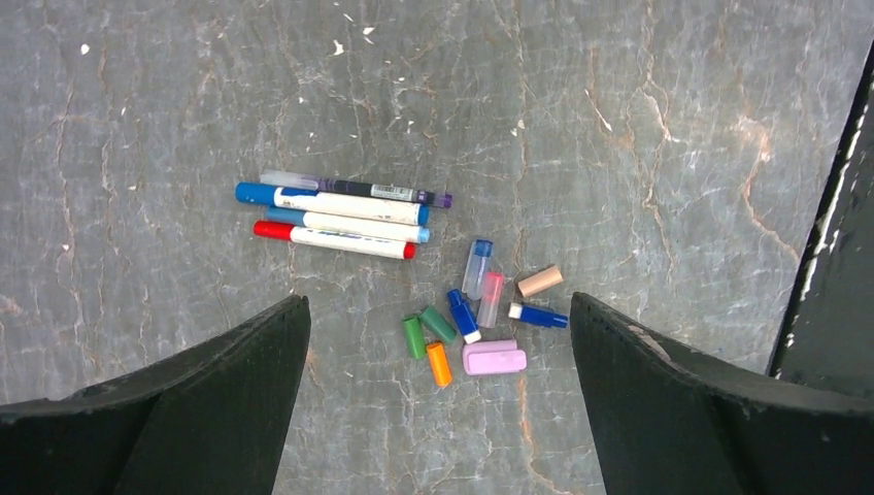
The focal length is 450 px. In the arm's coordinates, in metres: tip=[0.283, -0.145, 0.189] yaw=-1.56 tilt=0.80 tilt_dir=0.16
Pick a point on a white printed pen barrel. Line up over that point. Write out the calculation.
White printed pen barrel: pixel (368, 208)
Where the gripper would land: (476, 253)
Offset right in the picture ≈ -0.076 m
Offset up in the picture ≈ 0.033 m
Picture right, in the arm's axes = (cos(yaw), sin(yaw)) = (cos(-1.56), sin(-1.56)) = (0.011, -1.000)
Picture up, in the arm's axes = (-sin(yaw), cos(yaw)) = (1.000, 0.011)
Move = offset right × picture right + offset up × picture up = -0.076 × (0.011, -1.000) + 0.033 × (1.000, 0.011) = (0.032, 0.076) m
Goal = tip + move = (0.283, -0.145) + (0.032, 0.076) = (0.315, -0.069) m
Length of the move = √(0.032² + 0.076²) = 0.082 m
Lined up before moving (within 0.02 m)? 0.082 ≥ 0.02, so no
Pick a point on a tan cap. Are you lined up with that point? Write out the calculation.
Tan cap: pixel (538, 283)
Where the gripper would land: (476, 253)
Offset right in the picture ≈ 0.044 m
Offset up in the picture ≈ -0.020 m
Picture right, in the arm's axes = (cos(yaw), sin(yaw)) = (cos(-1.56), sin(-1.56)) = (0.011, -1.000)
Picture up, in the arm's axes = (-sin(yaw), cos(yaw)) = (1.000, 0.011)
Move = offset right × picture right + offset up × picture up = 0.044 × (0.011, -1.000) + (-0.020) × (1.000, 0.011) = (-0.020, -0.044) m
Goal = tip + move = (0.283, -0.145) + (-0.020, -0.044) = (0.263, -0.189) m
Length of the move = √((-0.020)² + (-0.044)²) = 0.048 m
Lined up (within 0.02 m)? 0.048 ≥ 0.02, so no
